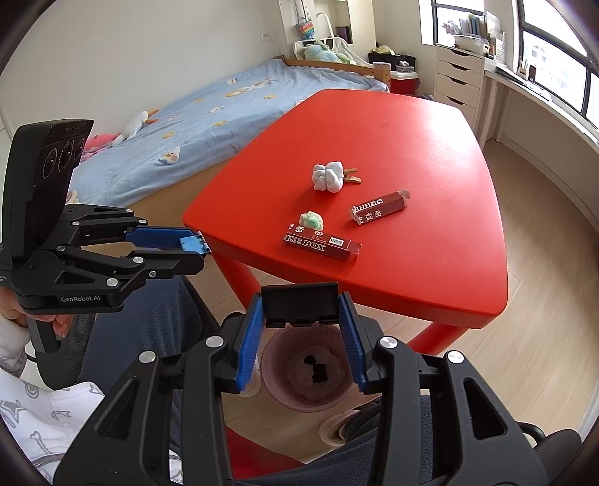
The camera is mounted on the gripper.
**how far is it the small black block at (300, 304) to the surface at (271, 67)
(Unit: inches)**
74.6

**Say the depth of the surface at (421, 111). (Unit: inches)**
20.8

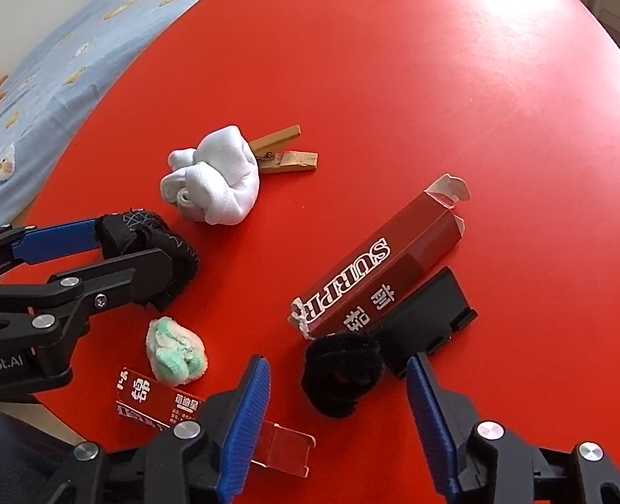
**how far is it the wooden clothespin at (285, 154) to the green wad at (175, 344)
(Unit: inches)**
4.5

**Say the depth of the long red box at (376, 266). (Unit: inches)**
5.4

